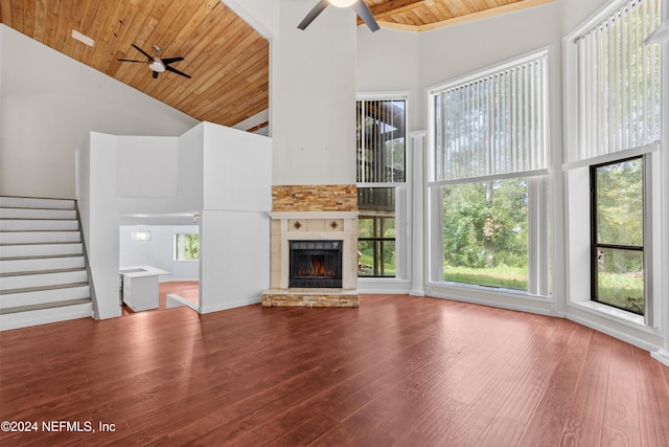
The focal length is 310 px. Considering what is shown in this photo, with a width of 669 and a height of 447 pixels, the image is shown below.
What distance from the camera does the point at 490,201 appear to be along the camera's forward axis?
189 inches

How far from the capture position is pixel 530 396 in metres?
2.16

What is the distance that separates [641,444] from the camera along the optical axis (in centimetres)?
170

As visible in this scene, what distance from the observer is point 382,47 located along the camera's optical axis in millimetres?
5457

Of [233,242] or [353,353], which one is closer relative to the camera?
[353,353]

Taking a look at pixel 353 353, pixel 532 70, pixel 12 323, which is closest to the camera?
pixel 353 353

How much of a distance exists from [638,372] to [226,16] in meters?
6.35

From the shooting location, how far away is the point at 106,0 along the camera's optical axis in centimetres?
478

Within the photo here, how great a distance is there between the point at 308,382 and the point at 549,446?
1.50m

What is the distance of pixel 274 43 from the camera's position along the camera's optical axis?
5004mm

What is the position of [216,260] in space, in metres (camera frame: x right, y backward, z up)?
(-1.65, -4.35, -0.51)

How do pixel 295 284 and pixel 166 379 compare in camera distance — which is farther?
pixel 295 284

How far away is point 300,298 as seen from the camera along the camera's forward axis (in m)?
4.59

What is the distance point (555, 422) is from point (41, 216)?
22.7ft

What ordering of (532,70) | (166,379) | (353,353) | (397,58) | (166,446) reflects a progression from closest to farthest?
1. (166,446)
2. (166,379)
3. (353,353)
4. (532,70)
5. (397,58)

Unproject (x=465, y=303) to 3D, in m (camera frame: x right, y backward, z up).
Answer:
(2.07, -4.88, -1.25)

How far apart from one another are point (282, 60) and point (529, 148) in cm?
396

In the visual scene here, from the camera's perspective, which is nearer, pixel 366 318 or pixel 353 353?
pixel 353 353

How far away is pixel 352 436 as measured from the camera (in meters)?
1.73

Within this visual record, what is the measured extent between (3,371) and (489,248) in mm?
5640

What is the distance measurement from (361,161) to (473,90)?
6.89ft

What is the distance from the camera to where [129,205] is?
15.1ft

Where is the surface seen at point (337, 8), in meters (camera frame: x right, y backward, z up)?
(0.04, -4.92, 3.40)
